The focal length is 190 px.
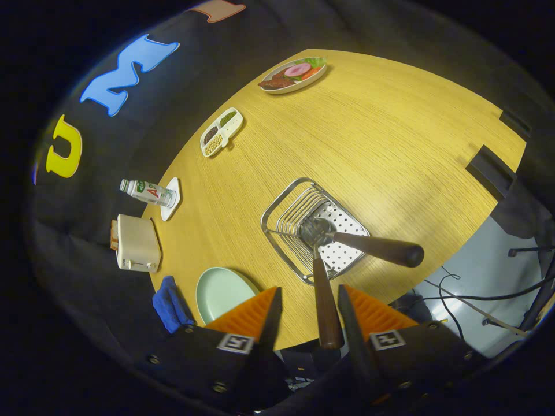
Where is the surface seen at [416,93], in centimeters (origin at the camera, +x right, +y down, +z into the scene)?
(25.7, -27.0, 21.6)

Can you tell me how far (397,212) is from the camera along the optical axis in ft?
0.671

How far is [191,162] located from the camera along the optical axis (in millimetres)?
586

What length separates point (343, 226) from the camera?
23.5 cm

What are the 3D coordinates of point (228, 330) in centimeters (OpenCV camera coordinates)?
(-3.3, 7.9, 8.1)

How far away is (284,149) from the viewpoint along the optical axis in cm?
35.4

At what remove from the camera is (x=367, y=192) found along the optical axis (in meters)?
0.236

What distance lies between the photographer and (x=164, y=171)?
727mm

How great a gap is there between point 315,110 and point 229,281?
1.408ft

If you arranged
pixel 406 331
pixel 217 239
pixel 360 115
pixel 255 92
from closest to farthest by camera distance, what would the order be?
1. pixel 406 331
2. pixel 360 115
3. pixel 217 239
4. pixel 255 92

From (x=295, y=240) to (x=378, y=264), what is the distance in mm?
120

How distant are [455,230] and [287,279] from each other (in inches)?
10.04

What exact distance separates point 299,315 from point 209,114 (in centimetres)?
80.0

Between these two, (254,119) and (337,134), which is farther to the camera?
(254,119)

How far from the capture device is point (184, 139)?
2.171 ft

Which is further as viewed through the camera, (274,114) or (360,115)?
(274,114)

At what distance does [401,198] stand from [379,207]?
0.034 m

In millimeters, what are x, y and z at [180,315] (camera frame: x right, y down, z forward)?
(-268, 307, 346)

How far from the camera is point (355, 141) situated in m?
0.270

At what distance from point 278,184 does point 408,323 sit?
306 millimetres

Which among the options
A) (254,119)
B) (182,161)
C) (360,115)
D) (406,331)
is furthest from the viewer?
(182,161)

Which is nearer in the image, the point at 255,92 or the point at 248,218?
the point at 248,218

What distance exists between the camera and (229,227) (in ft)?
1.231
